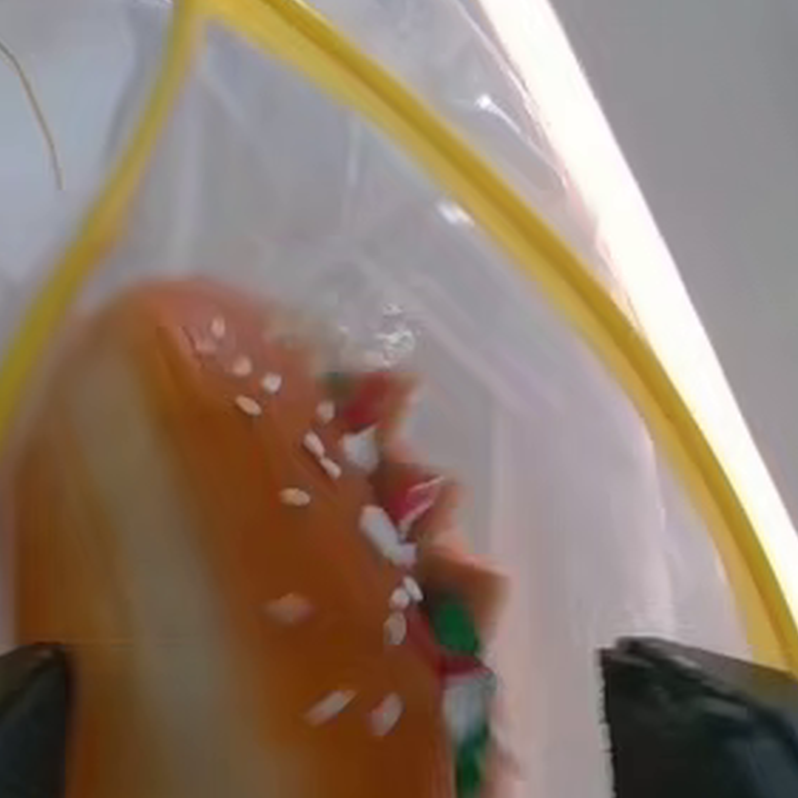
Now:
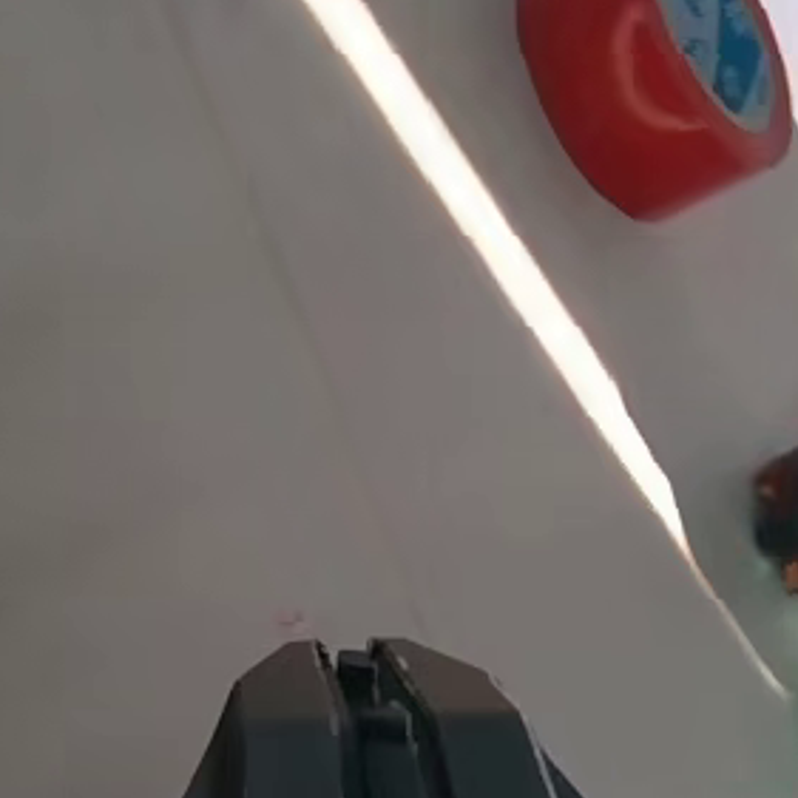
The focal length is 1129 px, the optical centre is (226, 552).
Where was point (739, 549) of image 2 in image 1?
out of view
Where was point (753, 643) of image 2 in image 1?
out of view
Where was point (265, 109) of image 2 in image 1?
hidden
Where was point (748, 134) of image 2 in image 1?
out of view
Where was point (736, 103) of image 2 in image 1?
out of view
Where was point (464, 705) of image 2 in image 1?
on the gripper
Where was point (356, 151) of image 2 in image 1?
out of view
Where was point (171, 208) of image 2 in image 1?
out of view
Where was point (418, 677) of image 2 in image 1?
on the gripper
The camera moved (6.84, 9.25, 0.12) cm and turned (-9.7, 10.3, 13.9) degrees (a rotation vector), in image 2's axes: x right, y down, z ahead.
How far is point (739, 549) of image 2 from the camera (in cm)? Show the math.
Match in image 1: out of view, so can't triangulate
Depth by eye ≈ 45.6 cm
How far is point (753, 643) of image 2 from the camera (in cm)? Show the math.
Match in image 1: out of view, so can't triangulate
Depth by eye ≈ 44.3 cm
